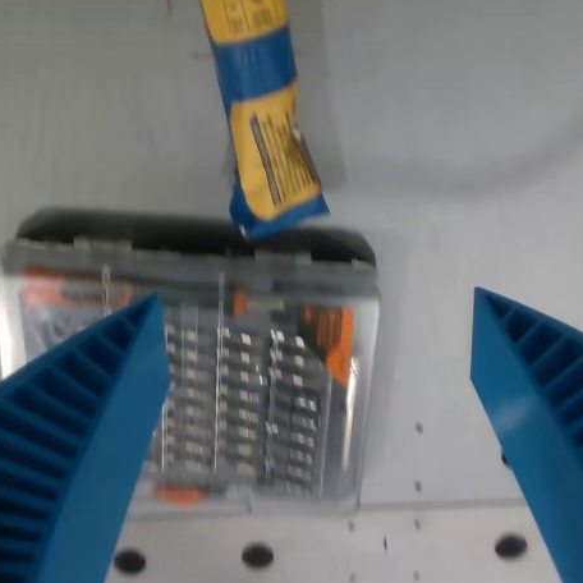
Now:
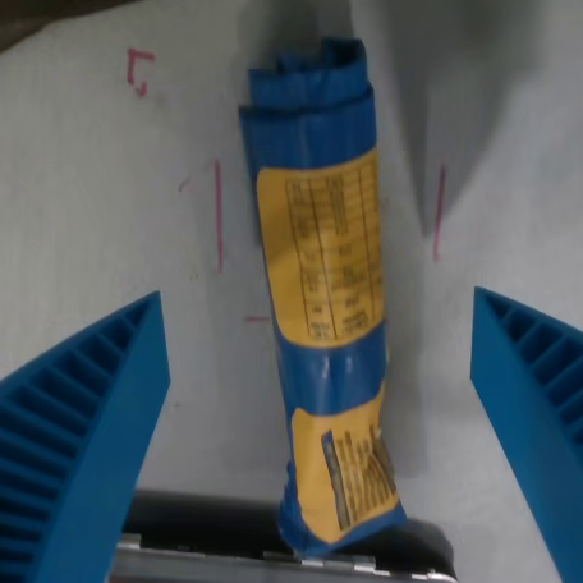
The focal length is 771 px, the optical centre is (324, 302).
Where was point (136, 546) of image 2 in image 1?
[128, 248]
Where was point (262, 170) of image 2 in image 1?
out of view
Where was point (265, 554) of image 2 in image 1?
[226, 250]
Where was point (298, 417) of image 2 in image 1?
[233, 110]
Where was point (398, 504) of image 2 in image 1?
[320, 194]
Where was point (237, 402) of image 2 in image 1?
[194, 130]
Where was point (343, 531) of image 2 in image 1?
[277, 208]
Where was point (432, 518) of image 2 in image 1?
[354, 226]
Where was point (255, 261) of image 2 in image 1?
[194, 4]
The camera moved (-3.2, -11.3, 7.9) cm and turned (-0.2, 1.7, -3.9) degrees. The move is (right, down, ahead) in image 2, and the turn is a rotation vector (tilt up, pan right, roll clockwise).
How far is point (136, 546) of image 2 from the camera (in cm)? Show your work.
Same point in image 1: (128, 248)
Lens distortion: small
With the camera's turn undone = (128, 248) rotated by (0.2, -1.7, 3.9) degrees = (108, 231)
Parallax in y = 231 − 546 = -315 px
Pixels from centre = 231 − 302 = -71 px
Depth = (focal length × move down − pixels from centre × move ahead) ÷ parallax = (771 × (-11.3) − (-71) × 7.9) ÷ (-315) = (-8712.3 − (-560.9)) ÷ (-315) = -8151.4 ÷ (-315) = 25.9 cm
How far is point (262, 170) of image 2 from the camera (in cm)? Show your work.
Same point in image 1: out of view, so can't triangulate
Estimated depth ≈ 19.3 cm
